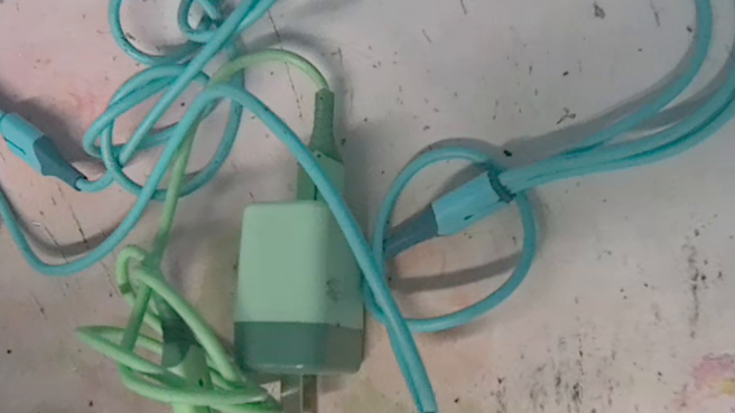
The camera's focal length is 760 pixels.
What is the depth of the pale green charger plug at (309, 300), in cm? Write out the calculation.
Physical size ≈ 3.8 cm
Edges: (234, 296), (366, 304)
Size in the image = √((366 - 234)² + (304 - 296)²) = 132 px
Distance from the camera = focal length · physical size / size in the image = 760 · 3.8 / 132 = 21.9 cm
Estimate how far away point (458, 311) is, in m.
0.216
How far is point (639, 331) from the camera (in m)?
0.223
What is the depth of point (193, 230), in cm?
26.2
